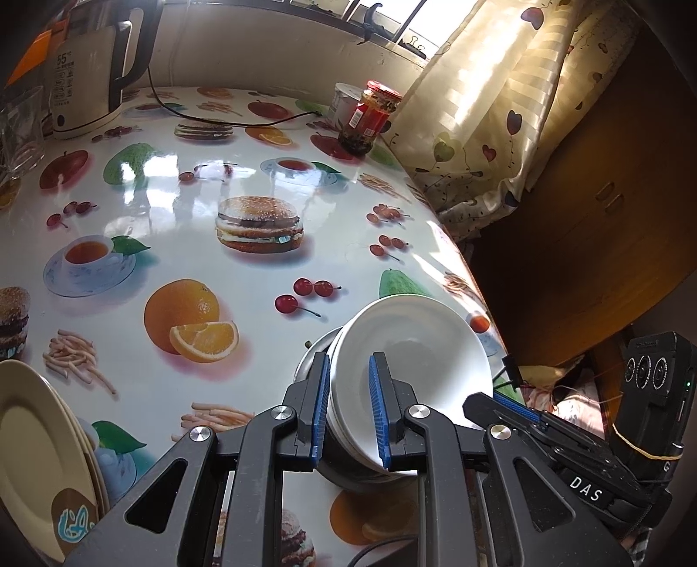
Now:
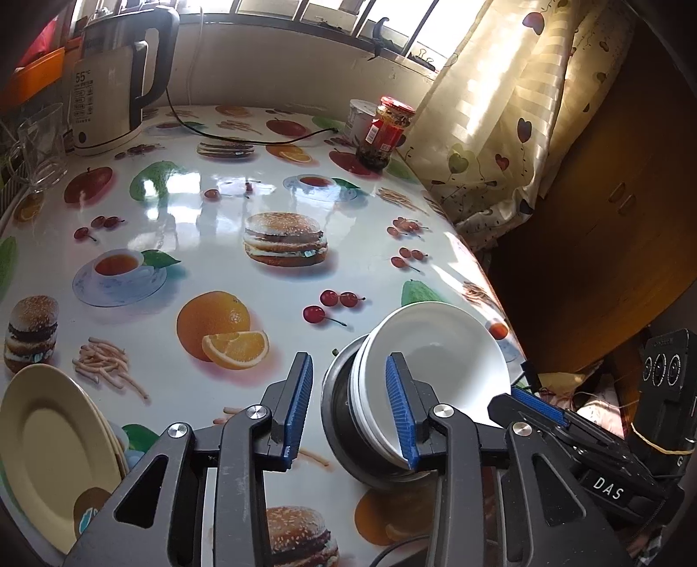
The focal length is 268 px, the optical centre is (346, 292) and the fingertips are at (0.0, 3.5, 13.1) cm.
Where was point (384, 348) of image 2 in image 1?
[359, 342]
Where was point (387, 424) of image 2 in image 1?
[360, 423]
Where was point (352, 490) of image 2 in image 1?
[325, 491]
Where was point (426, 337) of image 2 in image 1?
[403, 332]
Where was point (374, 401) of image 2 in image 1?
[346, 399]
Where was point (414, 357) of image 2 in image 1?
[391, 353]
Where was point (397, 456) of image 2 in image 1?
[366, 456]
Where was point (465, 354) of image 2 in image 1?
[444, 350]
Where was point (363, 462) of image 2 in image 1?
[335, 462]
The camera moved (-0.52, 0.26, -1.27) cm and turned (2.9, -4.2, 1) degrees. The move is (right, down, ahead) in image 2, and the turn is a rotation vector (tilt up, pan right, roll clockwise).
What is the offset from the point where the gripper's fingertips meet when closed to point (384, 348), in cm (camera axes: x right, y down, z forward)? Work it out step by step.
In image 1: (359, 342)
Lens distortion: small
Without the rotation = (359, 342) rotated by (-2.9, 4.2, -1) degrees = (380, 356)
Parallax in y = 356 - 348 = 8 px, too small to triangulate
Estimated depth ≈ 15.8 cm
Right of the camera = (x - centre x) * depth / focal length = (384 - 346) * 15.8 / 268 = 2.2 cm
Down from the camera = (y - centre y) * depth / focal length = (348 - 292) * 15.8 / 268 = 3.3 cm
Offset = (right, down, depth) - fingertips = (2.2, 3.3, 15.8) - (0.0, 3.5, 13.1) = (2.2, -0.2, 2.7) cm
Is that point where the fingertips would close? no
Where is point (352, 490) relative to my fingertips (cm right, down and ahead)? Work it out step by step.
In image 1: (325, 491)
Lens distortion: large, but it mostly cancels out here
Without the rotation = (325, 491) rotated by (-2.9, 4.2, -1) degrees = (348, 512)
Parallax in y = 512 - 490 = 22 px
Pixels from centre = 512 - 292 = 220 px
Depth = (focal length * move down - pixels from centre * move ahead) / parallax = (268 * 0.26 - 220 * (-1.27)) / 22 = (69.68 - (-279.4)) / 22 = 349.08 / 22 = 15.9 cm
Right of the camera ≈ 0.4 cm
Down from the camera ≈ 14.6 cm
Offset = (right, down, depth) - fingertips = (0.4, 14.6, 15.9) - (0.0, 3.5, 13.1) = (0.4, 11.1, 2.8) cm
Is that point where the fingertips would close? no
